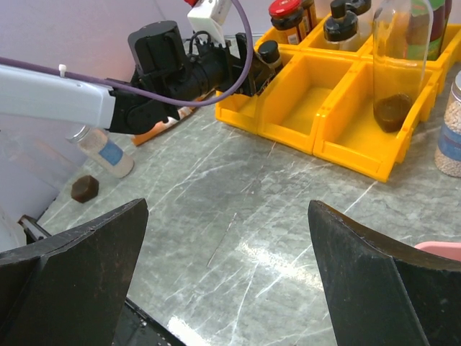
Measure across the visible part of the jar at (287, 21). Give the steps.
Physical size ≈ 6.0 cm
Edges: (272, 24), (302, 20)
Size in the image = √((302 - 272)² + (24 - 20)²) = 30 px
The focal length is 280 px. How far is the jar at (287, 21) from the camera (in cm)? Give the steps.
Distance from the camera = focal length × physical size / size in the image = 280 × 6.0 / 30 = 56.0 cm
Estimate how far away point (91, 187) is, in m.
0.66
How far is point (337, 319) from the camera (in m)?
0.11
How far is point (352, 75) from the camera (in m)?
0.46
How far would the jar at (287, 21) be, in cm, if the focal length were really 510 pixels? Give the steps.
Distance from the camera = focal length × physical size / size in the image = 510 × 6.0 / 30 = 102.0 cm
